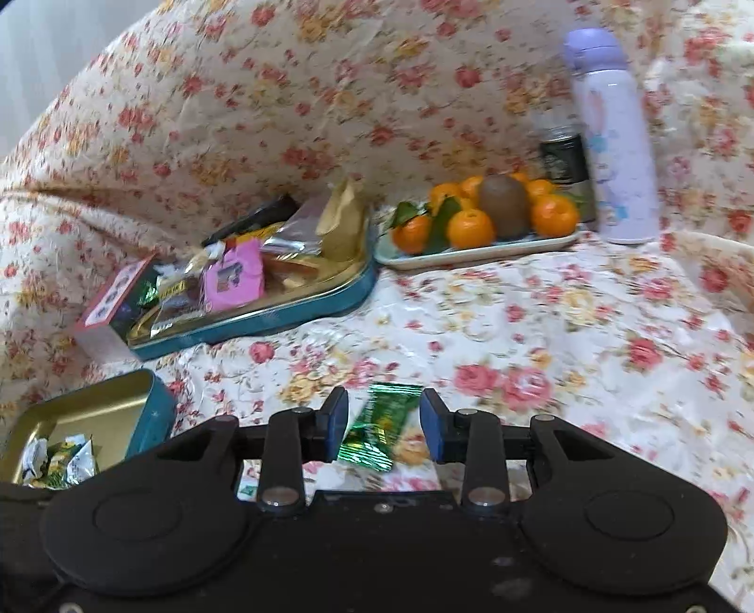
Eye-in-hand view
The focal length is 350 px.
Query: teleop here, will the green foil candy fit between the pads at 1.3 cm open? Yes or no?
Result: No.
